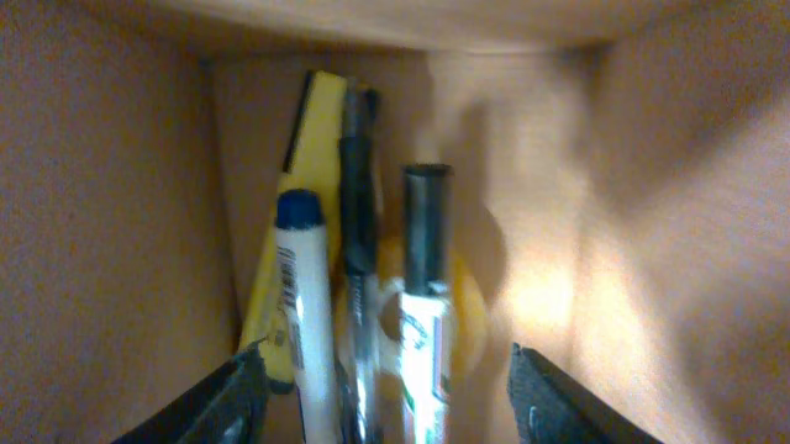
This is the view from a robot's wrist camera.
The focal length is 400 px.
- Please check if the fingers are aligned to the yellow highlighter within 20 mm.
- nope
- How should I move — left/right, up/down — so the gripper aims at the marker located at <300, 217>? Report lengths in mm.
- left by 28 mm, up by 21 mm
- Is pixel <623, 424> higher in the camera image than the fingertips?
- nope
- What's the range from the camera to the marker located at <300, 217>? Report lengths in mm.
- about 123 mm
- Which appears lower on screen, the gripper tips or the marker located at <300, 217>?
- the gripper tips
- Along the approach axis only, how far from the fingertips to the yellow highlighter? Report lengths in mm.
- about 56 mm
